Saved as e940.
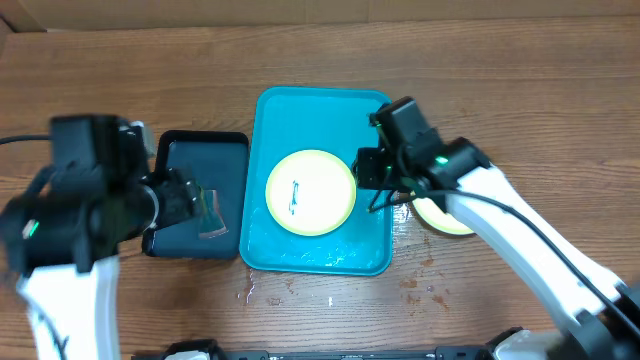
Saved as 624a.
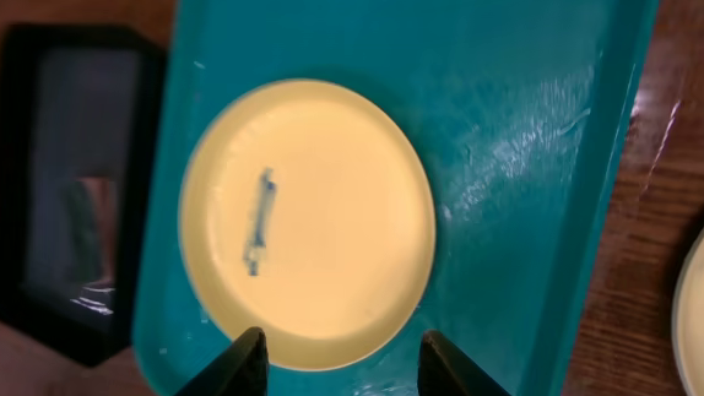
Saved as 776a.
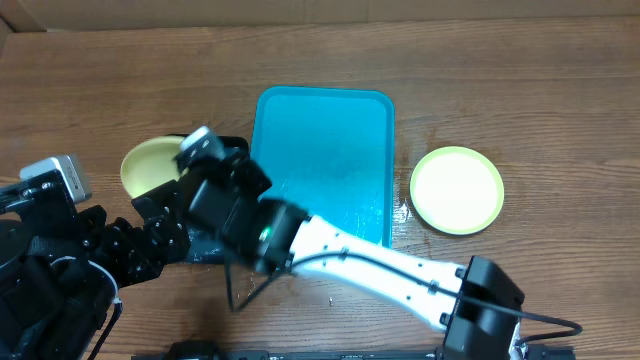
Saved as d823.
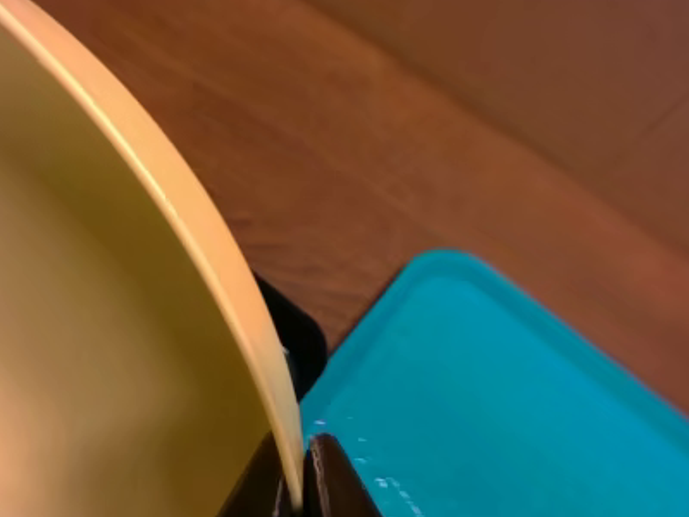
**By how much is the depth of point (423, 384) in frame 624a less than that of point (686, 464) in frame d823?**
31.5 centimeters.

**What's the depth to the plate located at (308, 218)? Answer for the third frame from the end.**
27.0 centimeters.

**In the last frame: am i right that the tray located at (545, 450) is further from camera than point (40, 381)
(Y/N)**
Y.

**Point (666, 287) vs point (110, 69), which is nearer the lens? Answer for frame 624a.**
Point (666, 287).

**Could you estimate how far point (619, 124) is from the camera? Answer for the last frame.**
49.5 centimeters.

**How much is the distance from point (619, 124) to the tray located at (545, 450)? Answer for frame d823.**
28.8 centimeters.

